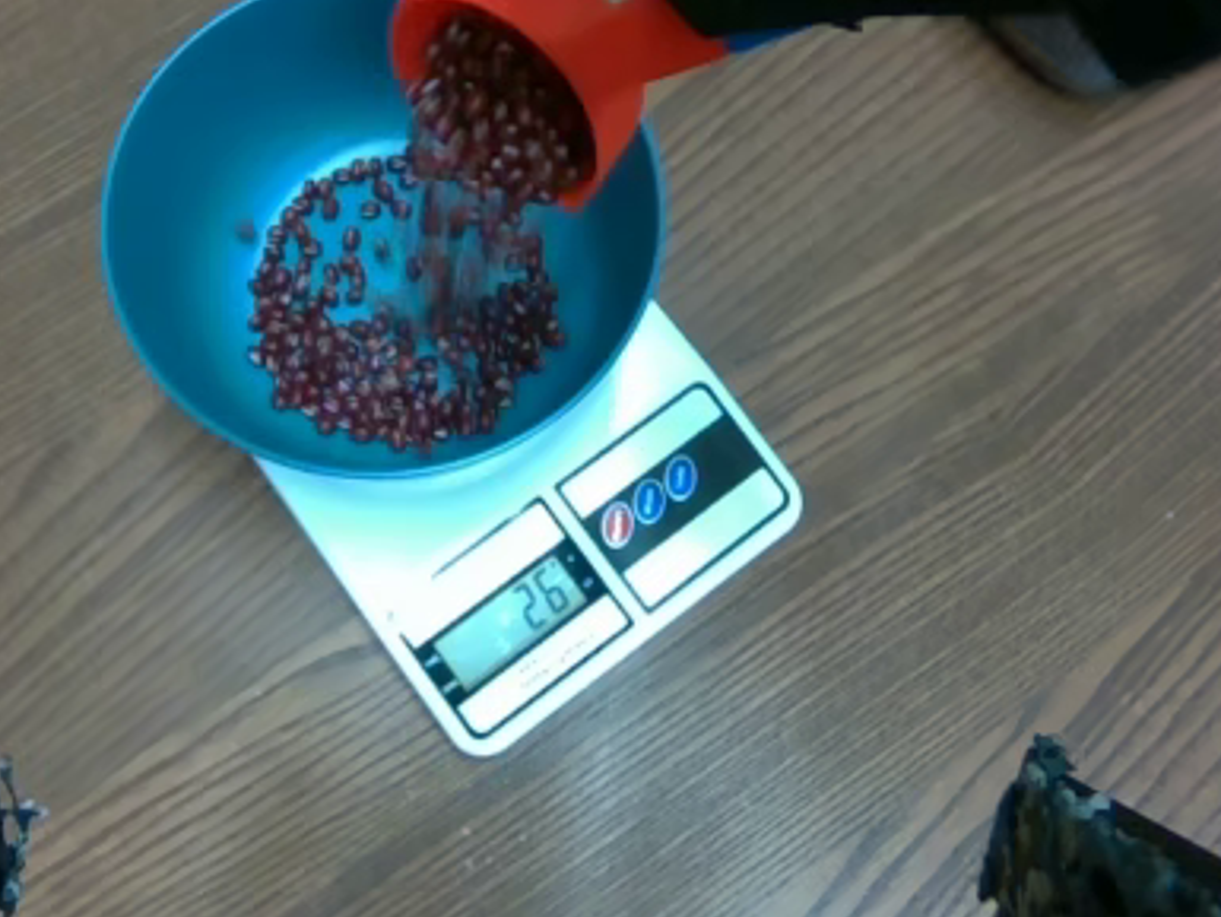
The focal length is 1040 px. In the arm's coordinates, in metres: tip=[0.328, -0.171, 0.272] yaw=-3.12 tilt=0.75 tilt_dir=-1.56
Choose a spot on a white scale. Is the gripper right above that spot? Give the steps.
White scale: pixel (715, 448)
Going straight down, the gripper lands at: (498, 773)
Gap right in the picture: about 0.077 m
Gap up in the picture: about 0.112 m
Picture right, in the arm's axes = (cos(yaw), sin(yaw)) = (cos(-3.12), sin(-3.12)) = (-1.000, -0.022)
Picture up, in the arm's axes = (-sin(yaw), cos(yaw)) = (0.022, -1.000)
Move = gap right * picture right + gap up * picture up = 0.077 * (-1.000, -0.022) + 0.112 * (0.022, -1.000) = (-0.075, -0.114) m
Goal = tip + move = (0.328, -0.171) + (-0.075, -0.114) = (0.253, -0.285) m
Distance to move = sqrt((-0.075)^2 + (-0.114)^2) = 0.136 m
Lined up (within 0.02 m)? 0.136 >= 0.02, so no
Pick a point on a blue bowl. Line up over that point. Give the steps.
Blue bowl: pixel (179, 226)
Going straight down, the gripper lands at: (498, 773)
Gap right in the picture: about -0.105 m
Gap up in the picture: about 0.170 m
Picture right, in the arm's axes = (cos(yaw), sin(yaw)) = (cos(-3.12), sin(-3.12)) = (-1.000, -0.022)
Picture up, in the arm's axes = (-sin(yaw), cos(yaw)) = (0.022, -1.000)
Move = gap right * picture right + gap up * picture up = -0.105 * (-1.000, -0.022) + 0.170 * (0.022, -1.000) = (0.109, -0.168) m
Goal = tip + move = (0.328, -0.171) + (0.109, -0.168) = (0.437, -0.339) m
Distance to move = sqrt(0.109^2 + (-0.168)^2) = 0.200 m
Lined up before the move (within 0.02 m)? 0.200 >= 0.02, so no
